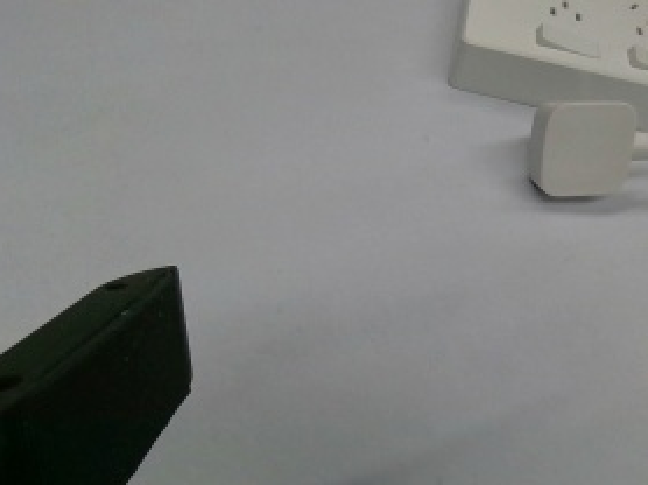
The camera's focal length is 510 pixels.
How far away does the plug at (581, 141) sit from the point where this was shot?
193 mm
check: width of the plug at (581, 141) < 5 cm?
yes
